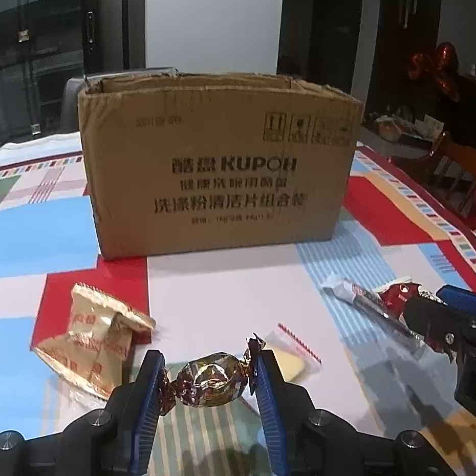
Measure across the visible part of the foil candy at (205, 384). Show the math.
True size ≈ 1.9 cm
Opposite edges: (200, 357), (210, 406)
Apparent size = √((210 − 200)² + (406 − 357)²) = 50 px
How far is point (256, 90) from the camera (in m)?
0.195
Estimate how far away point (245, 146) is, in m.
0.226
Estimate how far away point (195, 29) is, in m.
1.020
